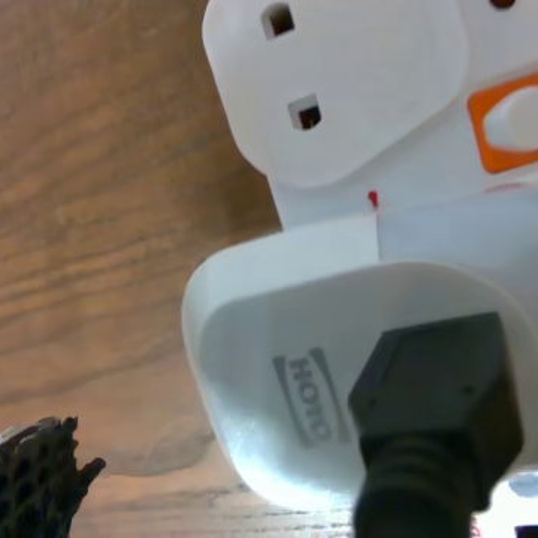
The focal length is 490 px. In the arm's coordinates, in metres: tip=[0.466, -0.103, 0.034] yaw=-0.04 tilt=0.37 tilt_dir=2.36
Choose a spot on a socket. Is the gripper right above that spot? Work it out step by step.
Socket: pixel (526, 60)
Where the gripper would land: (296, 444)
Offset right in the image ≈ 0.039 m
Offset up in the image ≈ 0.073 m
Image right, in the arm's axes = (cos(yaw), sin(yaw)) = (cos(-0.04), sin(-0.04)) = (0.999, -0.040)
Image up, in the arm's axes = (-sin(yaw), cos(yaw)) = (0.040, 0.999)
Move = offset right · image right + offset up · image up = 0.039 · (0.999, -0.040) + 0.073 · (0.040, 0.999) = (0.042, 0.071) m
Goal = tip + move = (0.466, -0.103) + (0.042, 0.071) = (0.508, -0.032) m
Distance to move = √(0.042² + 0.071²) = 0.082 m
Lined up (within 0.02 m)? 0.082 ≥ 0.02, so no
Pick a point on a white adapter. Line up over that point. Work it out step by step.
White adapter: pixel (272, 336)
Where the gripper would land: (296, 444)
Offset right in the image ≈ 0.001 m
Offset up in the image ≈ 0.027 m
Image right, in the arm's axes = (cos(yaw), sin(yaw)) = (cos(-0.04), sin(-0.04)) = (0.999, -0.040)
Image up, in the arm's axes = (-sin(yaw), cos(yaw)) = (0.040, 0.999)
Move = offset right · image right + offset up · image up = 0.001 · (0.999, -0.040) + 0.027 · (0.040, 0.999) = (0.002, 0.027) m
Goal = tip + move = (0.466, -0.103) + (0.002, 0.027) = (0.468, -0.076) m
Distance to move = √(0.002² + 0.027²) = 0.027 m
Lined up before the move (within 0.02 m)? 0.027 ≥ 0.02, so no
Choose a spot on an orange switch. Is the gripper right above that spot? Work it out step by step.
Orange switch: pixel (534, 121)
Where the gripper would land: (296, 444)
Offset right in the image ≈ 0.041 m
Offset up in the image ≈ 0.062 m
Image right, in the arm's axes = (cos(yaw), sin(yaw)) = (cos(-0.04), sin(-0.04)) = (0.999, -0.040)
Image up, in the arm's axes = (-sin(yaw), cos(yaw)) = (0.040, 0.999)
Move = offset right · image right + offset up · image up = 0.041 · (0.999, -0.040) + 0.062 · (0.040, 0.999) = (0.043, 0.060) m
Goal = tip + move = (0.466, -0.103) + (0.043, 0.060) = (0.509, -0.043) m
Distance to move = √(0.043² + 0.060²) = 0.074 m
Lined up (within 0.02 m)? 0.074 ≥ 0.02, so no
